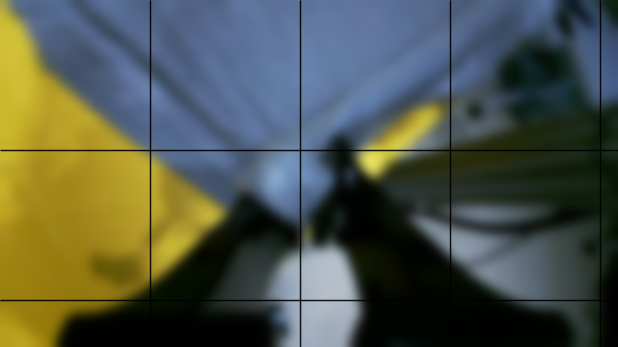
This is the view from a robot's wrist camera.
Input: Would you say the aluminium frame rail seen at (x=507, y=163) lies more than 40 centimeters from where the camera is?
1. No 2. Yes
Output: 1. No
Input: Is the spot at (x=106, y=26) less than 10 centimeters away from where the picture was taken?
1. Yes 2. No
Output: 2. No
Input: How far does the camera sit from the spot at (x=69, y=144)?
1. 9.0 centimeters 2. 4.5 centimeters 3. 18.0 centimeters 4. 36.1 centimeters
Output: 3. 18.0 centimeters
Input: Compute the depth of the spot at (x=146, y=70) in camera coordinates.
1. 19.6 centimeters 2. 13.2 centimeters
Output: 1. 19.6 centimeters
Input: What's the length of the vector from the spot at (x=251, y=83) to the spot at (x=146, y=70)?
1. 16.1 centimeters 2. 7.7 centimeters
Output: 2. 7.7 centimeters
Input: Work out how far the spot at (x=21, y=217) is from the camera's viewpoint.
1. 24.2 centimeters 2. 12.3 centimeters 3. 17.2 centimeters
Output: 3. 17.2 centimeters
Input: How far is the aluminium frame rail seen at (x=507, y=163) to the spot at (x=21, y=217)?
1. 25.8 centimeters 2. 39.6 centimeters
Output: 2. 39.6 centimeters
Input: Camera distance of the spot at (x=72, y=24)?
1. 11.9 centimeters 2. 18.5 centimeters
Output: 2. 18.5 centimeters
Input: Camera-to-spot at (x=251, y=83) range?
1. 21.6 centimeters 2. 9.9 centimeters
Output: 1. 21.6 centimeters
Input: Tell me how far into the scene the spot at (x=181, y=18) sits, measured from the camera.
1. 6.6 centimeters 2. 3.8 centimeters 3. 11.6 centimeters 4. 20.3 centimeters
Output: 4. 20.3 centimeters
